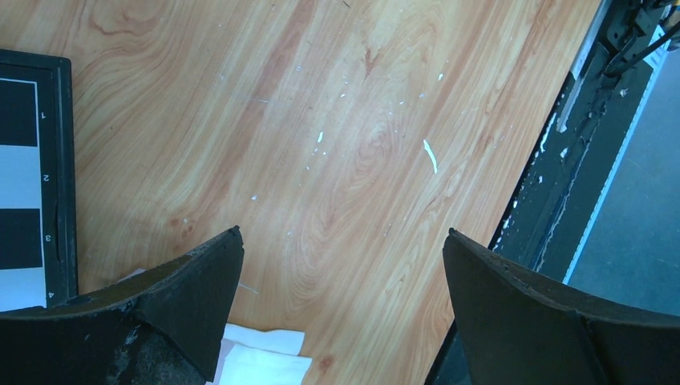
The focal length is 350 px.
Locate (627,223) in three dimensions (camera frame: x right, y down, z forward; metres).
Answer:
(0.360, 0.035, 0.439)

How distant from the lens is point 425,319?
0.342 metres

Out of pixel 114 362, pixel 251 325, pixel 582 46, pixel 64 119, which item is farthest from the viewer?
pixel 582 46

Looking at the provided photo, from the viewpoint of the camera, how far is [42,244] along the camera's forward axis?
0.201 m

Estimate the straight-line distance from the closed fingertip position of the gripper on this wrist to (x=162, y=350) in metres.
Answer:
0.082

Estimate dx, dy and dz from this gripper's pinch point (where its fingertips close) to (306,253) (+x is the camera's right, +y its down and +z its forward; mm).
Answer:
(-31, 30, 137)

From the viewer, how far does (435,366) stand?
14.04 inches

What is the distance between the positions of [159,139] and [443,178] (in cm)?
23.9

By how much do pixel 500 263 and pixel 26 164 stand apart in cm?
24.8

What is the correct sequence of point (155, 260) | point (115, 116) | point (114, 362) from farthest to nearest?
1. point (155, 260)
2. point (115, 116)
3. point (114, 362)

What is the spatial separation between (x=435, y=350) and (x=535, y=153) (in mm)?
233

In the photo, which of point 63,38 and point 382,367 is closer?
point 63,38

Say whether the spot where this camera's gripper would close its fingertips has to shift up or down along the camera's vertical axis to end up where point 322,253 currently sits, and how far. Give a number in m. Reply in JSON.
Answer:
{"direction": "down", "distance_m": 0.031}

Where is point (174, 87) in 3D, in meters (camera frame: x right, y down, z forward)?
(-0.118, -0.074, 0.235)

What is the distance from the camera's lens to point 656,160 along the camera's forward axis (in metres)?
0.445

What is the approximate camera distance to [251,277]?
0.893 ft

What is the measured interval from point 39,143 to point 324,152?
0.179 m

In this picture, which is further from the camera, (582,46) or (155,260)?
(582,46)

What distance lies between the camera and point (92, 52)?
8.50 inches

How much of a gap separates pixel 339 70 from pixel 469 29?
0.445ft

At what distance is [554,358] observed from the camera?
71 millimetres

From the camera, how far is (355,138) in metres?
0.289

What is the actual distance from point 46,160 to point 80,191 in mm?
32

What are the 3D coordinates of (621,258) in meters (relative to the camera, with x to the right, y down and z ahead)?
(0.356, 0.081, 0.443)

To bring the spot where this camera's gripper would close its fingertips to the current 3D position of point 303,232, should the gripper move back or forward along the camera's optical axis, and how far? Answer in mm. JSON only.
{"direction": "forward", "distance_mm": 134}

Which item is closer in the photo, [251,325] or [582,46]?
[251,325]

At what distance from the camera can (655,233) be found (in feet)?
1.524
